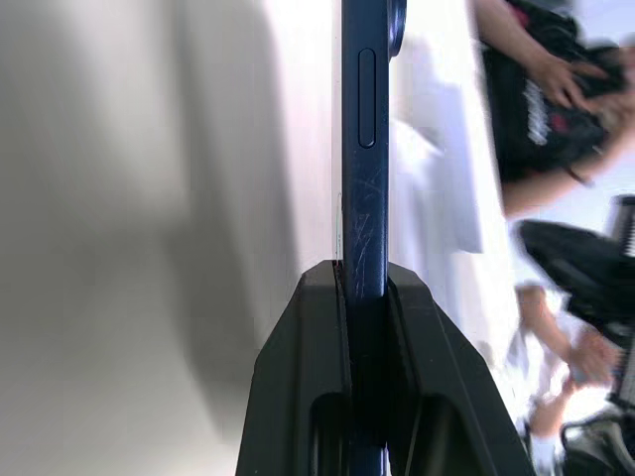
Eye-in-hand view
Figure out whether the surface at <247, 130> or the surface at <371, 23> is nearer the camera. the surface at <371, 23>
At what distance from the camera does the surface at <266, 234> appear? 134 mm
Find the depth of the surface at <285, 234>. 144 mm
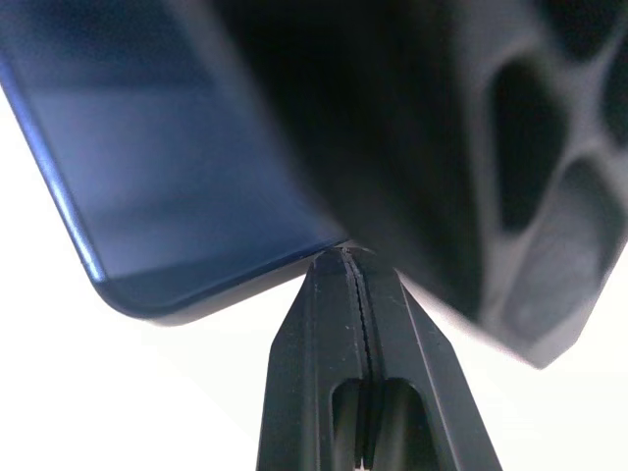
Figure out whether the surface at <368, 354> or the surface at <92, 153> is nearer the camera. the surface at <368, 354>
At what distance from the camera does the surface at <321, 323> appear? 66 mm
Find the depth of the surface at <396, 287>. 75 mm
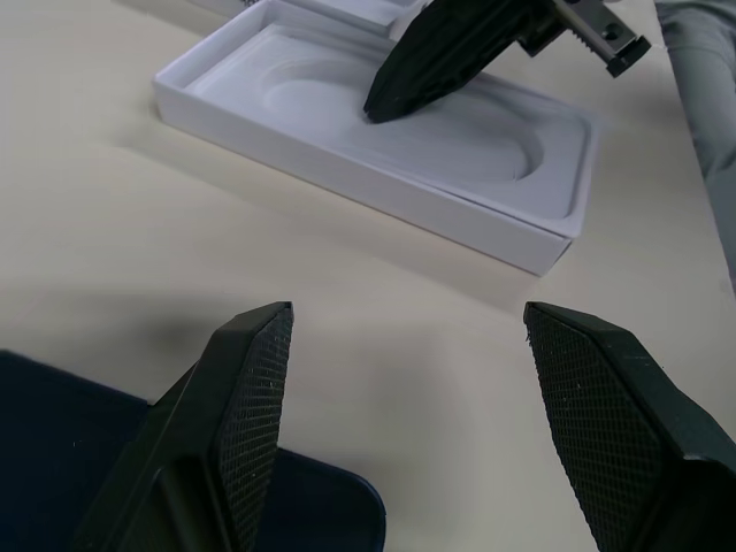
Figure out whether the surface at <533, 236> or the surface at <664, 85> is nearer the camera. the surface at <533, 236>
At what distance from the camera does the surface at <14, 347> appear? 122 mm
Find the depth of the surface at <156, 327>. 133 mm
